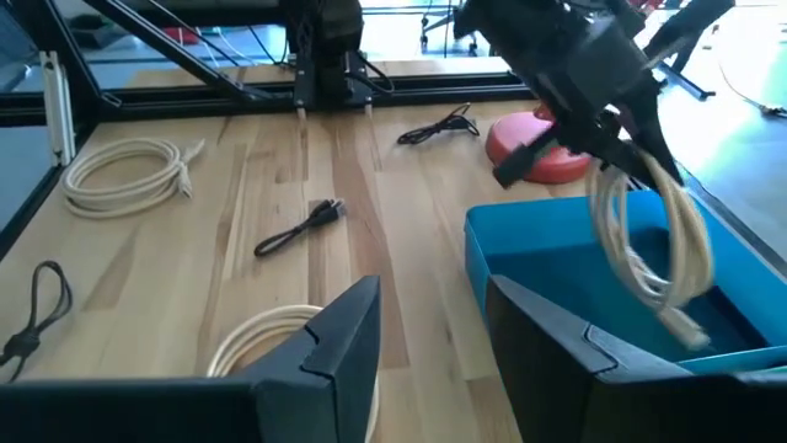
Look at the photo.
Operator: How far ahead of the fingertips is the blue bin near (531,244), measured along the gripper's pointing direction?
A: 1153 mm B: 311 mm C: 599 mm
Robot: B
Operator: In image terms, is the blue bin left of the end effector?
A: No B: Yes
Robot: A
